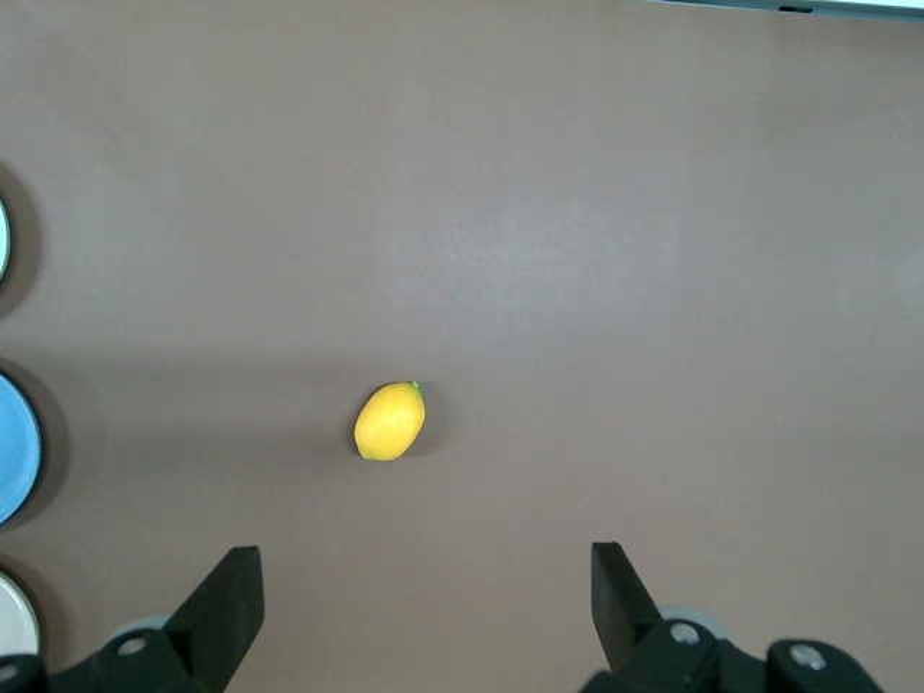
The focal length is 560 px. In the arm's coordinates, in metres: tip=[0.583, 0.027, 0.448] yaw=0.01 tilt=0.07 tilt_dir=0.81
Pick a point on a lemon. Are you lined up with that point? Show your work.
Lemon: at (390, 422)
Going straight down, the gripper lands at: (433, 375)
Gap right in the image ≈ -0.042 m
Gap up in the image ≈ -0.040 m
Image right, in the arm's axes = (cos(yaw), sin(yaw)) = (cos(0.01), sin(0.01)) = (1.000, 0.010)
Image up, in the arm's axes = (-sin(yaw), cos(yaw)) = (-0.010, 1.000)
Move = gap right × image right + gap up × image up = -0.042 × (1.000, 0.010) + (-0.040) × (-0.010, 1.000) = (-0.042, -0.040) m
Goal = tip + move = (0.583, 0.027) + (-0.042, -0.040) = (0.541, -0.013) m
Length of the move = √((-0.042)² + (-0.040)²) = 0.058 m
Lined up (within 0.02 m)? 0.058 ≥ 0.02, so no
